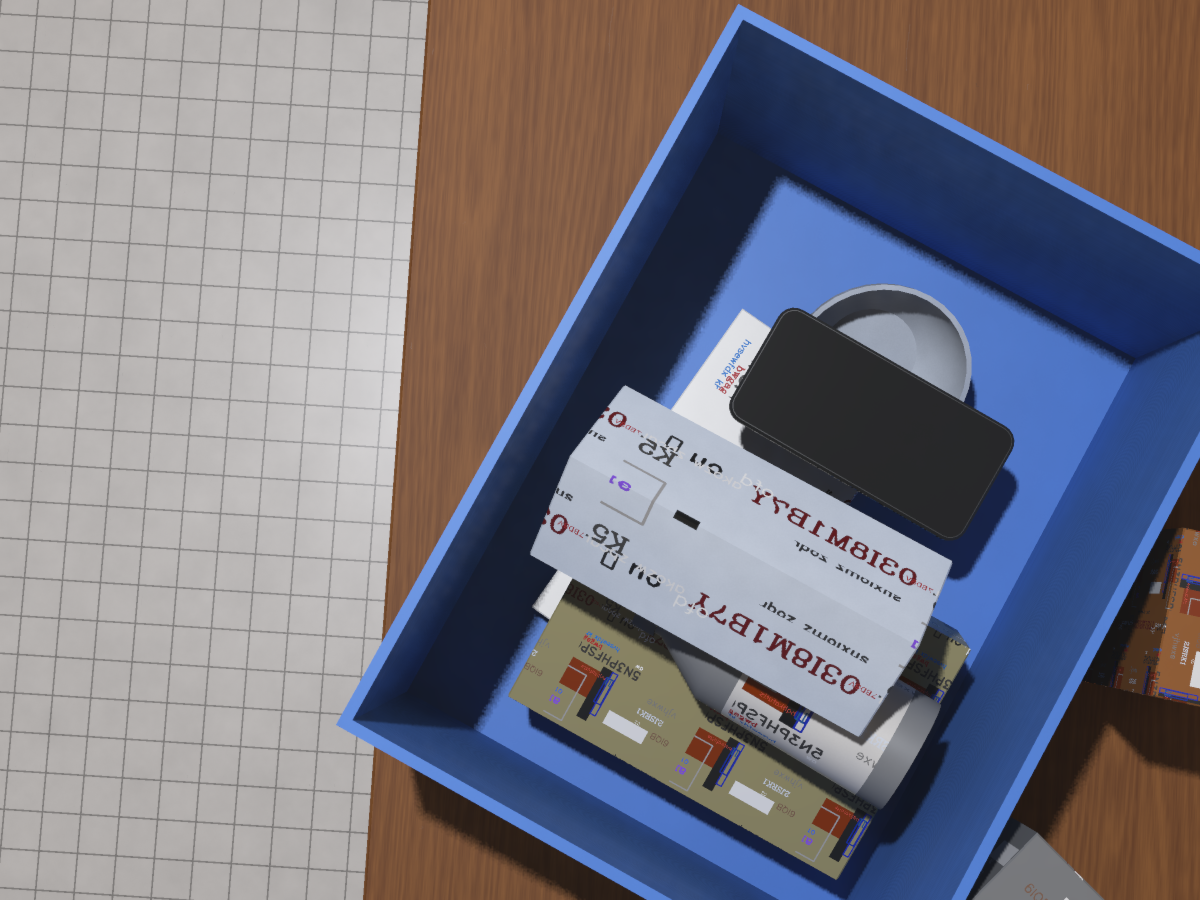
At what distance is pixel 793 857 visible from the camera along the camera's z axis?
1037 mm

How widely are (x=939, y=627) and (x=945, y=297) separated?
21.3 centimetres

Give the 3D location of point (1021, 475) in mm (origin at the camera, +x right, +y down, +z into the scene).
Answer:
(254, 15, 1053)

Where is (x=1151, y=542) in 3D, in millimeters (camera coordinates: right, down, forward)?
(263, 44, 833)

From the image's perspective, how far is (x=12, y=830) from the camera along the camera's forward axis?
1.830m

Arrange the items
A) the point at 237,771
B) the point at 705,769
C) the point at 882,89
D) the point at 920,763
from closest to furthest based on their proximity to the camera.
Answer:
the point at 882,89 → the point at 705,769 → the point at 920,763 → the point at 237,771

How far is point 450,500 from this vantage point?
1.058 m

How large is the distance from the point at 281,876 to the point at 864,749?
42.94 inches

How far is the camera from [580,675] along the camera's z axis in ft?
3.173

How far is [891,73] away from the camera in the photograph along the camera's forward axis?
1.076 meters

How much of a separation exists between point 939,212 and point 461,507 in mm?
339

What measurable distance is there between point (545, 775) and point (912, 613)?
27.7cm

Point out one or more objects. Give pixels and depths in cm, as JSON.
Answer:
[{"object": "box", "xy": [741, 559], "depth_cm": 83.5}]

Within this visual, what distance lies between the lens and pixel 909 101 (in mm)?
850

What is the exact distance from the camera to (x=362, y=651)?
1841 mm

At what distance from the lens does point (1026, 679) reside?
90.4cm

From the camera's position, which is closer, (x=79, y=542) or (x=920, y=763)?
(x=920, y=763)

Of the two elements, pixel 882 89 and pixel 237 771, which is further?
pixel 237 771
